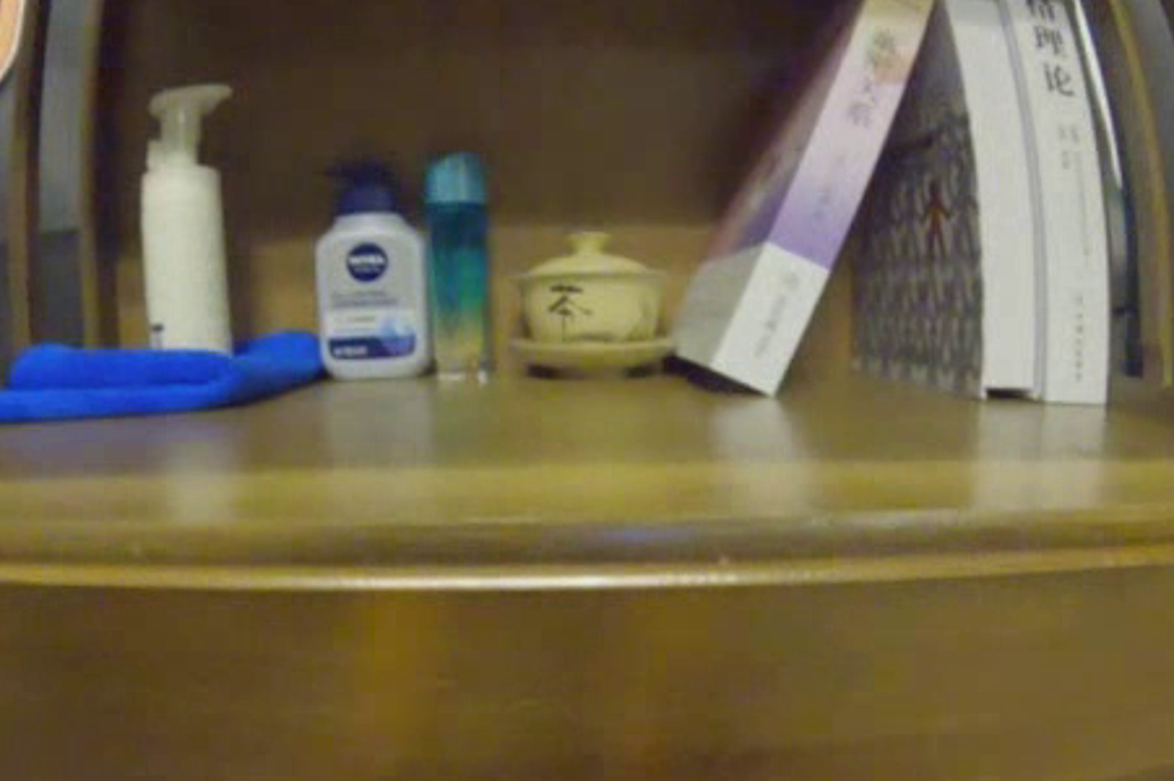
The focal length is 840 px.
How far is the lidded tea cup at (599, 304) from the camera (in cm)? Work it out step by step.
Physical span ~ 7.3 cm
Edge pixels: (519, 304), (665, 304)
Span in pixels = 665 - 519 = 146 px
Depth = focal length * physical span / span in pixels = 840 * 7.3 / 146 = 42.0 cm
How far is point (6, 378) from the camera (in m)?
0.387
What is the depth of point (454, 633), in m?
0.134
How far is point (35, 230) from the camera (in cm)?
39.6
